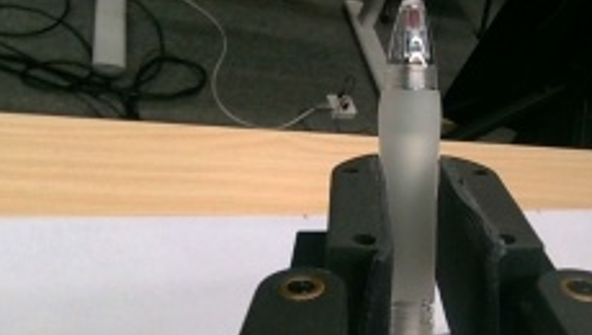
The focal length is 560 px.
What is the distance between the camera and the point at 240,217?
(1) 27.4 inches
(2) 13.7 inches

2

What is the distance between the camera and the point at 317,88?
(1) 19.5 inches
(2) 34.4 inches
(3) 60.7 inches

3

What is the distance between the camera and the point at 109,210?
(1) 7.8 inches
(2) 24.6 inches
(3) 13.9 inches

3

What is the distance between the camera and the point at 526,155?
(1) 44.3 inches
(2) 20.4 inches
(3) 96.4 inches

2

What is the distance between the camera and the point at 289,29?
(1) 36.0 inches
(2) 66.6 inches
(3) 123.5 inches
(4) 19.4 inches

2

